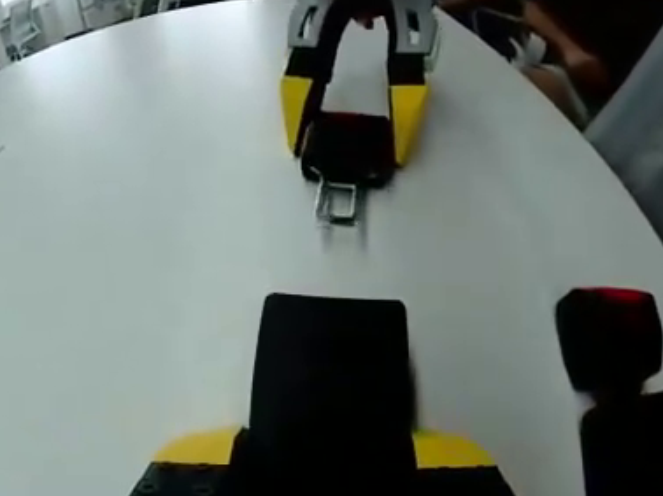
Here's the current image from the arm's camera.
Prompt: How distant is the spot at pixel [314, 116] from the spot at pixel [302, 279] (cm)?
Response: roughly 10.7 cm

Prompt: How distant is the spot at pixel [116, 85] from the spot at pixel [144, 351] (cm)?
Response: roughly 32.0 cm

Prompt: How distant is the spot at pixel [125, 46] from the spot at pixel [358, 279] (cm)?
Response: roughly 50.9 cm

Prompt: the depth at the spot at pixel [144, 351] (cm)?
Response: roughly 14.0 cm

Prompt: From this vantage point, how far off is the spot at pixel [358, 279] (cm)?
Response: roughly 16.8 cm

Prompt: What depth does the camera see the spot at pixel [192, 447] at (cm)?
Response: roughly 8.5 cm

